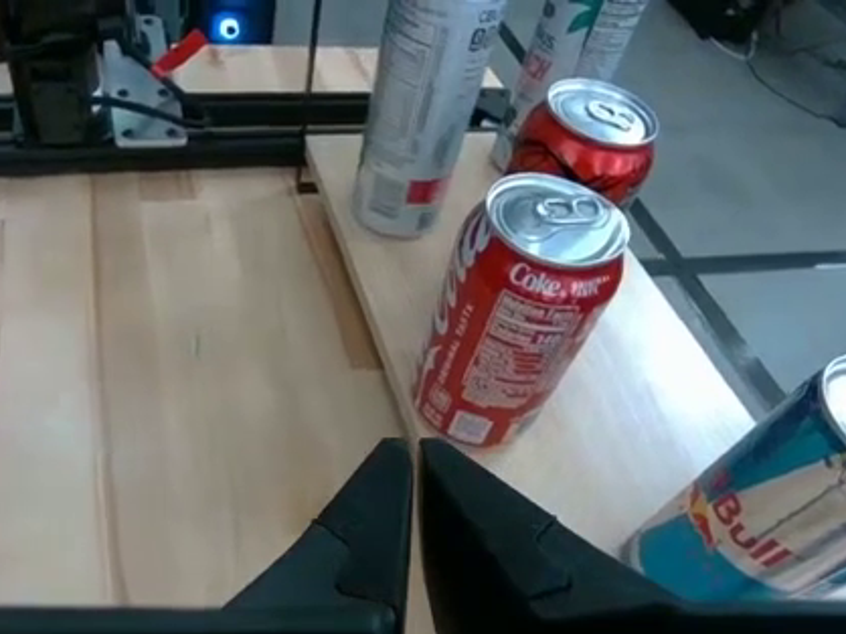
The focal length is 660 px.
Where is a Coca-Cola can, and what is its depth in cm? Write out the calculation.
Position in the image: (513, 304)
Opposite edges: (445, 277), (581, 345)
Apparent span = sqrt((581 - 445)^2 + (345 - 277)^2) = 152 px
Physical span ≈ 6.0 cm
Depth = focal length * physical span / apparent span = 660 * 6.0 / 152 = 26.1 cm
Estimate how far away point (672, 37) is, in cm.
295.9
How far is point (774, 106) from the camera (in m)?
2.68
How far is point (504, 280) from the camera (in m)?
0.24
